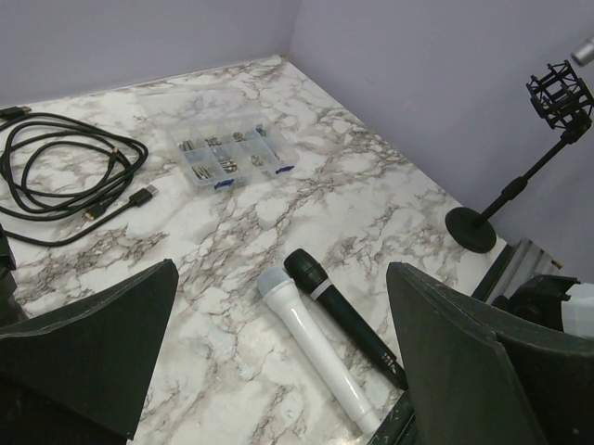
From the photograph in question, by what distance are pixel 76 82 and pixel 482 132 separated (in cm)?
77.1

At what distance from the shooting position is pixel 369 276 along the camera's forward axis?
58.7 cm

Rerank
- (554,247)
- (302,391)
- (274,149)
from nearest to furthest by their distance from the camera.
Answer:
(302,391), (274,149), (554,247)

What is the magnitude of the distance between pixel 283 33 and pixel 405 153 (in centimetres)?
43.0

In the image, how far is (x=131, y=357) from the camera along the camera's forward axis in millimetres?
109

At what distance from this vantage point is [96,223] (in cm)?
48.9

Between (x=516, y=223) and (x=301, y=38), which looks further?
(x=301, y=38)

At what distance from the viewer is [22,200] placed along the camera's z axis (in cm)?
47.7

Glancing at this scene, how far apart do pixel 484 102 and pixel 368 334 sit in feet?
1.74

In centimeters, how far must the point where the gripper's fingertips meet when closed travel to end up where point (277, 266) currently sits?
39.7

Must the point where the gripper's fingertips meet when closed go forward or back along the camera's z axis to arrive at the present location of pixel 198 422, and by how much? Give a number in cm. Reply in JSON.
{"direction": "forward", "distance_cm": 24.0}

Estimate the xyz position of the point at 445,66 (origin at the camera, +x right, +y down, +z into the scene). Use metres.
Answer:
(0.298, -0.327, 0.733)

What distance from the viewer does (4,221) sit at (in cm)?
45.4

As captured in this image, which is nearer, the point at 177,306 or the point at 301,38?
the point at 177,306

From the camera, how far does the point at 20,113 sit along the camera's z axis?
55.7 cm

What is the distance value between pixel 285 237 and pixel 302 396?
0.777 feet

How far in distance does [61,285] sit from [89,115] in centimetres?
32.4

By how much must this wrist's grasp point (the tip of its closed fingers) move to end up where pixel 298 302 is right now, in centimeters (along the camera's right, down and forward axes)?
(0.5, 7.9, 32.2)

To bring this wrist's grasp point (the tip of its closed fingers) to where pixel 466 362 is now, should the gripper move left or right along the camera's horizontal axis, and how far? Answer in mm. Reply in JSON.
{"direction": "right", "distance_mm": 44}

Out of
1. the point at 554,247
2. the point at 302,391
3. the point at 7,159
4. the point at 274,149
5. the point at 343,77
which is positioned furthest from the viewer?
the point at 343,77

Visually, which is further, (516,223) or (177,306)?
(516,223)

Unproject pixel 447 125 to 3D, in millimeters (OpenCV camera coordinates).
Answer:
(320, -219, 781)

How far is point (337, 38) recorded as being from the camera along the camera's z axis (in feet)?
2.84

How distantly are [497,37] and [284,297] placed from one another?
2.000ft

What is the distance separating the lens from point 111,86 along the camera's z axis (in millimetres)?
671

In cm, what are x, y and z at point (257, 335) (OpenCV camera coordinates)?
(-5.4, 14.0, 46.9)

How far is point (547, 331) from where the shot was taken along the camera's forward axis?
0.08 metres
